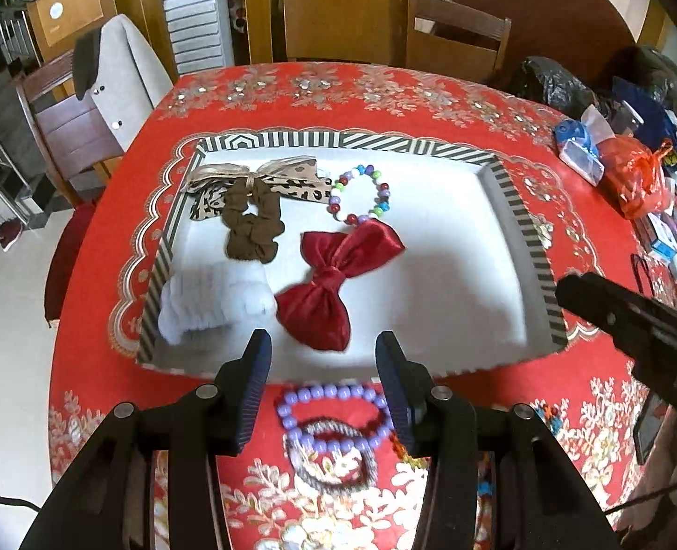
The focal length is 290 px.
farther from lens, the red satin bow @ (x=335, y=283) or the striped tray @ (x=531, y=241): striped tray
the leopard-print bow @ (x=214, y=190) distance from the red tabletop @ (x=489, y=96) (m): 0.56
nearer of the red tabletop @ (x=489, y=96) and the leopard-print bow @ (x=214, y=190): leopard-print bow
camera-to-point at (x=245, y=314) distance (m): 0.18
distance the red satin bow @ (x=335, y=283) to the point at (x=468, y=235) (m): 0.15
